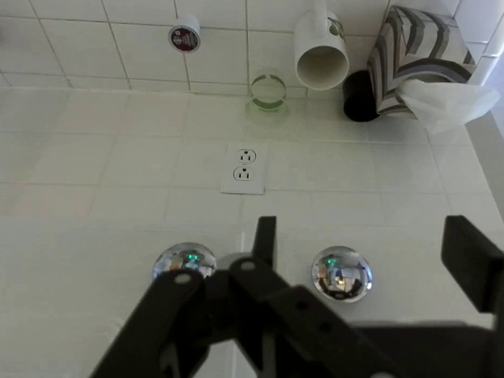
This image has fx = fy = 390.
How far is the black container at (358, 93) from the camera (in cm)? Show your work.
Physical size ≈ 8.8 cm
Edge pixels: (352, 73), (363, 121)
Apparent size = √((363 − 352)² + (121 − 73)²) = 49 px
Depth = focal length × physical size ÷ apparent size = 390 × 8.8 ÷ 49 = 70.0 cm
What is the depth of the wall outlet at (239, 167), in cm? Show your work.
Physical size ≈ 7.2 cm
Edge pixels: (222, 166), (265, 169)
Apparent size = √((265 − 222)² + (169 − 166)²) = 43 px
Depth = focal length × physical size ÷ apparent size = 390 × 7.2 ÷ 43 = 65.3 cm
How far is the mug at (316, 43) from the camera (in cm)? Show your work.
Physical size ≈ 7.3 cm
Edge pixels: (294, 48), (343, 39)
Apparent size = √((343 − 294)² + (48 − 39)²) = 50 px
Depth = focal length × physical size ÷ apparent size = 390 × 7.3 ÷ 50 = 56.9 cm
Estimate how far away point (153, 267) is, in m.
0.193
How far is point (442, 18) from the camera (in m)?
0.618
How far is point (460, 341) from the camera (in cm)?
9.0
